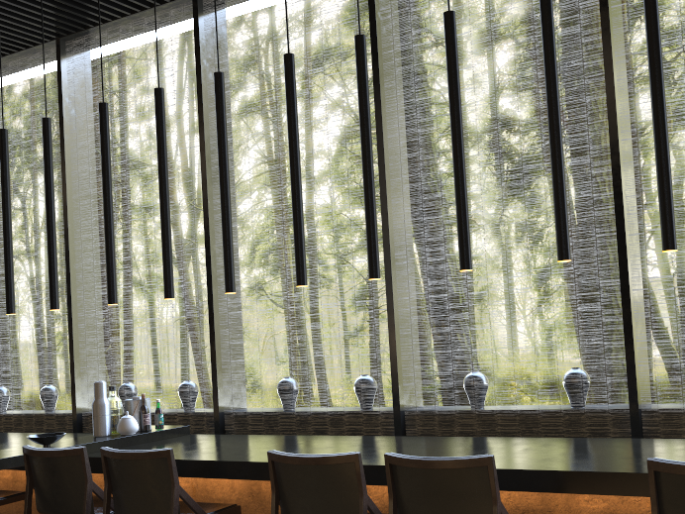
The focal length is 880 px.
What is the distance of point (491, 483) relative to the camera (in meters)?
3.24

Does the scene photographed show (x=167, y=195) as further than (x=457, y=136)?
Yes

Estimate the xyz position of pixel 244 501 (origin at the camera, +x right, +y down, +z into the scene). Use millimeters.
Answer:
(-543, 1348, 4772)

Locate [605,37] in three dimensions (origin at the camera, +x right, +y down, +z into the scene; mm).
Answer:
(1506, -1257, 5097)

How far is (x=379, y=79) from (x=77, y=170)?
292 centimetres

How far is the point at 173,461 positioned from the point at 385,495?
1068 mm

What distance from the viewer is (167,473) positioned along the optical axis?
4079 mm

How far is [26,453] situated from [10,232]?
1.94 meters

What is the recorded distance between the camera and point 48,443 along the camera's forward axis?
502 cm

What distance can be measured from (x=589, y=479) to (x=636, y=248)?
81.3 inches

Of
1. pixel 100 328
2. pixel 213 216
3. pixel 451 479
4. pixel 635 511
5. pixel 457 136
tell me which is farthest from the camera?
pixel 100 328

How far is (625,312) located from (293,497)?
2304 millimetres

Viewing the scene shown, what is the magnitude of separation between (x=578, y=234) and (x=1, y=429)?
13.3 metres

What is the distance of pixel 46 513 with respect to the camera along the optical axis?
4542mm

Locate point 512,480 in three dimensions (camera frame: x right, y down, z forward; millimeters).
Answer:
(714, 941, 3652)

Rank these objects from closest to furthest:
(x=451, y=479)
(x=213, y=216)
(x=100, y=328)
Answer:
1. (x=451, y=479)
2. (x=213, y=216)
3. (x=100, y=328)

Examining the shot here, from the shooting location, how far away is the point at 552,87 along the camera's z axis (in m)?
4.02

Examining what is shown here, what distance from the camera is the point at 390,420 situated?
5.75 m

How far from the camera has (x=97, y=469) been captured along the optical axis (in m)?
4.89

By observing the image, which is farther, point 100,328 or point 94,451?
point 100,328

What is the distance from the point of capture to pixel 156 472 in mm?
4094

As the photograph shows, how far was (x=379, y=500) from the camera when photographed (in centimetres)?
434

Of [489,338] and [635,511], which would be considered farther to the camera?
[489,338]
